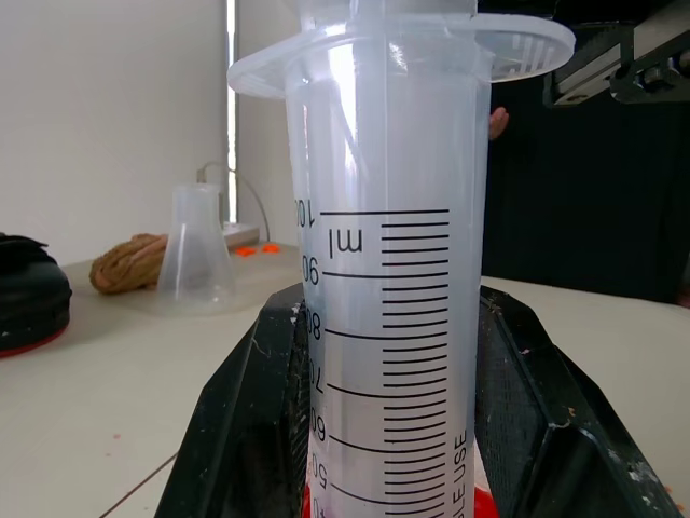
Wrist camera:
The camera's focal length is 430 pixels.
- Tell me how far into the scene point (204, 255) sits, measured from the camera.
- Roughly 43.6 centimeters
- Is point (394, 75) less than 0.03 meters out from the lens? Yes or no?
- No
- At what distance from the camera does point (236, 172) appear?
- Roughly 97.9 centimeters
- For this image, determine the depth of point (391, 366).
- Roughly 7.4 centimeters
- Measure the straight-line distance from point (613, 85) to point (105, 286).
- Roughly 50.4 centimeters
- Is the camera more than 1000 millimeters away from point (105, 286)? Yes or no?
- No
